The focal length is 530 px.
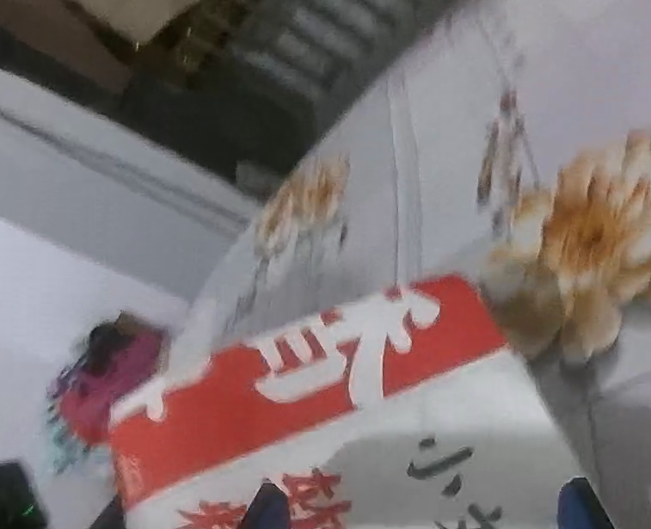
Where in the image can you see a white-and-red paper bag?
[412, 528]

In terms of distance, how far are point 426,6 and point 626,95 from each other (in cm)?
209.3

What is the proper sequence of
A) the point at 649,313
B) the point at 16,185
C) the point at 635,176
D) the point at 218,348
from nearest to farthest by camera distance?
the point at 649,313 < the point at 635,176 < the point at 218,348 < the point at 16,185

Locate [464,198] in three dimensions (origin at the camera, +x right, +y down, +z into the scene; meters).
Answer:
(0.070, -0.035, 0.266)

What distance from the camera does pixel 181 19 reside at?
205.5 cm

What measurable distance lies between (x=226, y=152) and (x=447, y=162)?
1555 millimetres

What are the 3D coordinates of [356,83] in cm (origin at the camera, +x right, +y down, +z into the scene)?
(10.7, -79.4, 221.4)

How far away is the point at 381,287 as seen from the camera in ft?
0.97

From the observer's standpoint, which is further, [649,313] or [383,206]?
[383,206]

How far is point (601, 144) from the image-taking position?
0.20 m

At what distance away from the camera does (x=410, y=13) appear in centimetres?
212.2

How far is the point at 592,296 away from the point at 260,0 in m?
2.35

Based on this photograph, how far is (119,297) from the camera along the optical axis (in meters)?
1.34

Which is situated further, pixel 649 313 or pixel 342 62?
pixel 342 62

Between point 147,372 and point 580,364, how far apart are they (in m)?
1.31

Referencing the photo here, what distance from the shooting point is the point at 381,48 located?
7.218 ft

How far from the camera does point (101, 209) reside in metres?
1.31

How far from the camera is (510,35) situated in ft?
0.96
